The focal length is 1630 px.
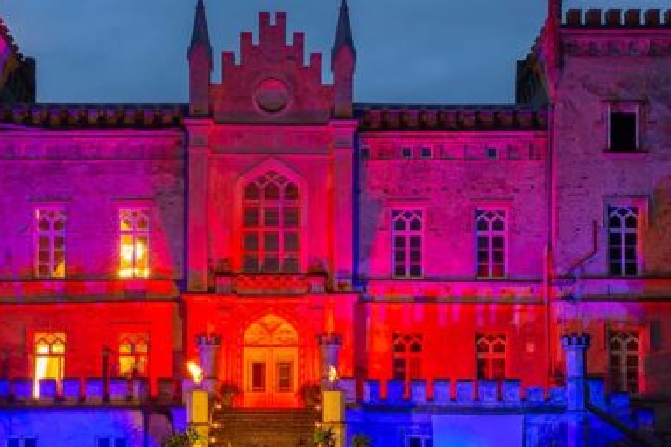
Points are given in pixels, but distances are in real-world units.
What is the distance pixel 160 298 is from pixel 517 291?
9.61 m

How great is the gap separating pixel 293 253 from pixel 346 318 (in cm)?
240

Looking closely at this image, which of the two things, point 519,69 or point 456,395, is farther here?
point 519,69

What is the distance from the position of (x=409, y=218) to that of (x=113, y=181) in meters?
8.10

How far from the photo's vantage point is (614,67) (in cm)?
4454

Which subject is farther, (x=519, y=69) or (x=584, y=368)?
(x=519, y=69)

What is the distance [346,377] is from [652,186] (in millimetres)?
10369

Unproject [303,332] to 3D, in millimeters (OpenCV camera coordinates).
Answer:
(-831, 2856, 42870)

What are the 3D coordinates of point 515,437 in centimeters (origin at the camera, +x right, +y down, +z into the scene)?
(427, 506, 3886)

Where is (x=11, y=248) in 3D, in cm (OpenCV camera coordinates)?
(-876, 66, 4375)

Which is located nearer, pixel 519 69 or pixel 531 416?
pixel 531 416

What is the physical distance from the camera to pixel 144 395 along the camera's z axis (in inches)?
1571

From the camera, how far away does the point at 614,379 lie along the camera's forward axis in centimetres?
4350

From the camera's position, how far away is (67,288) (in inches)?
1716

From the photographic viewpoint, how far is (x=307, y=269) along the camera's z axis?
43.5 meters

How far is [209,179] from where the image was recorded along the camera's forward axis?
4345cm

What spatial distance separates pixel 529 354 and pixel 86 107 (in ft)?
45.1

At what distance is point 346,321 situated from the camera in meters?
42.8

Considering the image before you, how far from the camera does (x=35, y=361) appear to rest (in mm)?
43741

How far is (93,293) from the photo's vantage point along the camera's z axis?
4361 centimetres

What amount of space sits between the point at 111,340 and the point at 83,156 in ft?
16.7
